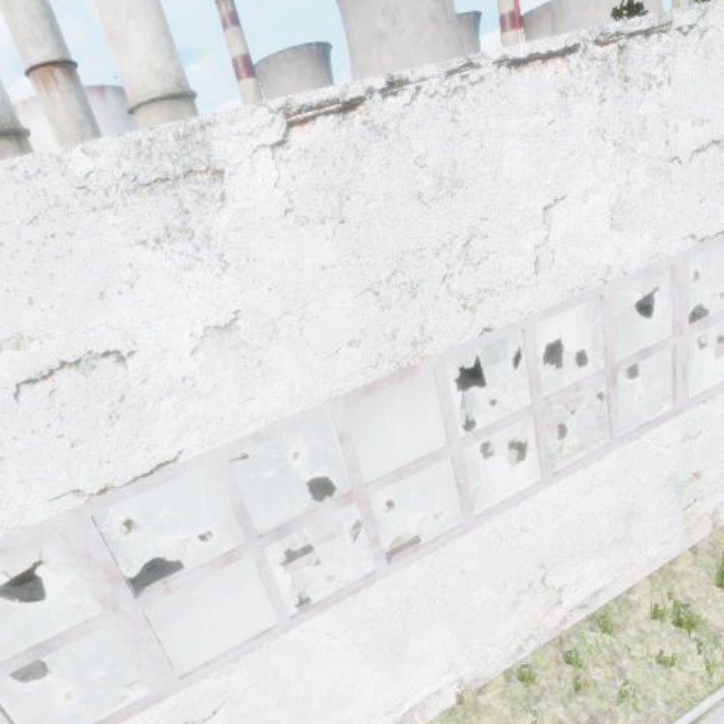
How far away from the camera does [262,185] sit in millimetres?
4326

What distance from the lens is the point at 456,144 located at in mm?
5078

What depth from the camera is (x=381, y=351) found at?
523 centimetres

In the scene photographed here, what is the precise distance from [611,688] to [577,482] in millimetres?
2808

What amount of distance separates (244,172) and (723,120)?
6.29 meters

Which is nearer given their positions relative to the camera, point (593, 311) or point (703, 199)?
point (703, 199)

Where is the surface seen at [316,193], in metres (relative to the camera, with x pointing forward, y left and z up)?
(4.55, 0.44, 1.55)

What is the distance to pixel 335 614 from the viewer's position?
5.75 m

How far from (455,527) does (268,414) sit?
310 centimetres

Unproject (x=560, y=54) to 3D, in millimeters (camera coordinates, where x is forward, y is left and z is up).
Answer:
(5378, -2061, 3219)

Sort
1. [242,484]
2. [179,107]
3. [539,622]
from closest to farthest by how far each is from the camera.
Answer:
[539,622] → [242,484] → [179,107]

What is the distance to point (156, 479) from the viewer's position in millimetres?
4505

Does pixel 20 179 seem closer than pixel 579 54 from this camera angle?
Yes

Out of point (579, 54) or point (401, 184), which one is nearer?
point (401, 184)

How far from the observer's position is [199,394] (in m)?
4.47

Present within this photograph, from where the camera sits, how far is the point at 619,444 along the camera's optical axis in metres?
7.35

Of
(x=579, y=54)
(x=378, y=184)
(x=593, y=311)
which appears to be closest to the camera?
(x=378, y=184)

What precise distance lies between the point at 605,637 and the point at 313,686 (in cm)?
438

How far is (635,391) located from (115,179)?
1370cm

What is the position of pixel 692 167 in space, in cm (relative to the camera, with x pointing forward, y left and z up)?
(663, -419, 247)

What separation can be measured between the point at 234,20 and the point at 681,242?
310ft

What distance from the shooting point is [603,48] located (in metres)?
5.60

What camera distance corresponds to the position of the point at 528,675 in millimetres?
7051
